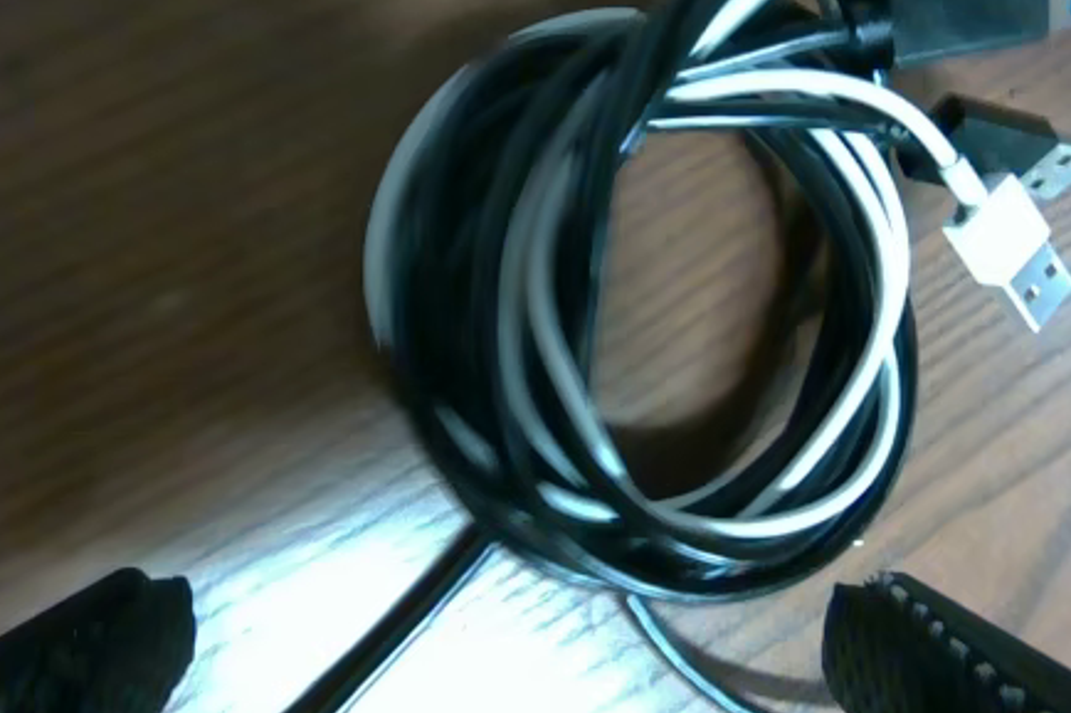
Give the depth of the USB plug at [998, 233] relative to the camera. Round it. 13 centimeters
